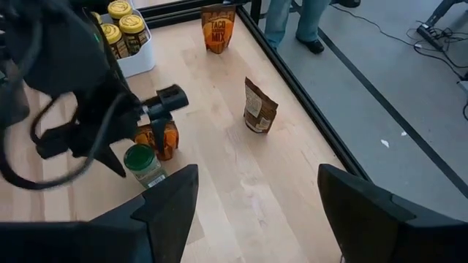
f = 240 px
Q: With the camera turning leftward, would whatever is at the centre of the current view leave the shot later or earlier than the green lid at pixel (139,157)?
A: earlier
Q: From the camera's angle, does the brown packet at pixel (260,106) head right if it's pushed away from the green lid at pixel (139,157)?
A: yes
Q: Reading the photo row by row from the top, which of the green lid at pixel (139,157) or the brown packet at pixel (260,106) would you reach first?
A: the brown packet
Q: Counting pixel rows from the top of the image, which of the green lid at pixel (139,157) or the brown packet at pixel (260,106) has the lower row index?
A: the brown packet
